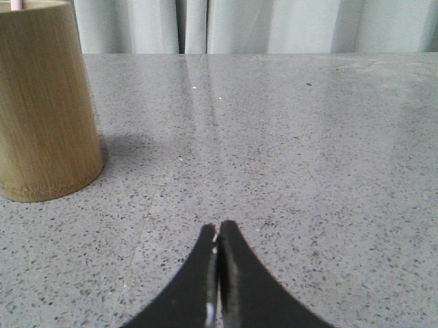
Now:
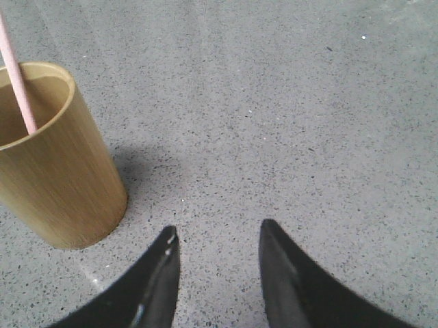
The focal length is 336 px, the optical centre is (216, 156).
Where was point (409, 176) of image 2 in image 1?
[397, 154]
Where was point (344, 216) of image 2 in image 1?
[334, 179]
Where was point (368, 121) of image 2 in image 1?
[350, 122]
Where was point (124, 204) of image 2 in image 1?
[100, 168]
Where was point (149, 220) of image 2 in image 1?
[124, 181]
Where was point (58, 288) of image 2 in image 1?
[6, 231]
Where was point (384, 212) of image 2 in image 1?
[377, 177]
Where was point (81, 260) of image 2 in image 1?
[40, 209]
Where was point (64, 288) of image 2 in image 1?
[13, 231]
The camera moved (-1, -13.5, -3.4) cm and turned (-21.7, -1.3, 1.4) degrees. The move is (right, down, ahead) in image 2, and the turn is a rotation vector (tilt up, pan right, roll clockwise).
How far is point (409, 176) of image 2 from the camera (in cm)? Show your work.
Match in image 1: (397, 154)
Lens distortion: small
With the camera's turn undone = (397, 154) rotated by (21.7, 1.3, -1.4) degrees = (421, 14)
Disparity in y = 14 - 176 = -162 px
Pixels from centre = 14 - 156 = -142 px
Depth = (focal length · move down - pixels from centre · move ahead) / disparity = (336 · (-13.5) - (-142) · (-3.4)) / (-162) = (-4536 - 482.8) / (-162) = -5018.8 / (-162) = 31.0 cm
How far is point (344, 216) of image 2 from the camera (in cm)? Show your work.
Match in image 1: (334, 179)
Lens distortion: small
With the camera's turn undone = (334, 179) rotated by (21.7, 1.3, -1.4) degrees = (348, 45)
Disparity in y = 45 - 216 = -171 px
Pixels from centre = 45 - 156 = -111 px
Depth = (focal length · move down - pixels from centre · move ahead) / disparity = (336 · (-13.5) - (-111) · (-3.4)) / (-171) = (-4536 - 377.4) / (-171) = -4913.4 / (-171) = 28.7 cm
